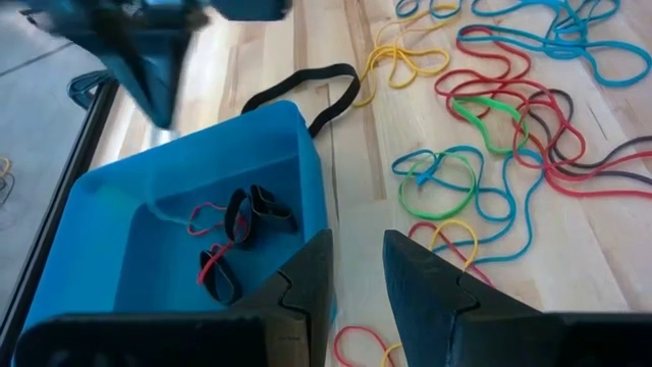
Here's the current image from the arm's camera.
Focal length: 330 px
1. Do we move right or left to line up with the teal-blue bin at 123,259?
Left
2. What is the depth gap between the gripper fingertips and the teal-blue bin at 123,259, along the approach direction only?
Approx. 206 mm
